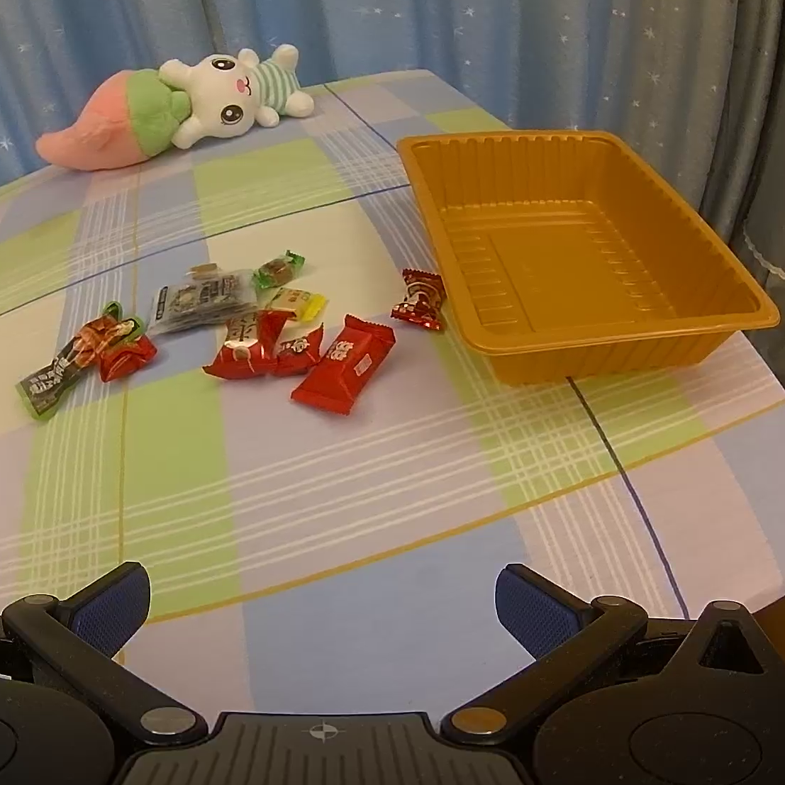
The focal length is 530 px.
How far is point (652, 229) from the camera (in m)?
0.34
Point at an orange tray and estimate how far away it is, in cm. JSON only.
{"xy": [574, 262], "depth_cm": 37.6}
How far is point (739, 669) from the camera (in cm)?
6.1
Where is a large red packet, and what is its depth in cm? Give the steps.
Pixel: (333, 383)
Edge pixels: (318, 407), (372, 323)
Apparent size = √((372 - 318)² + (407 - 323)²) = 100 px
Physical size ≈ 6.3 cm
Depth = focal length × physical size / apparent size = 530 × 6.3 / 100 = 33.4 cm
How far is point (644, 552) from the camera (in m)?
0.24
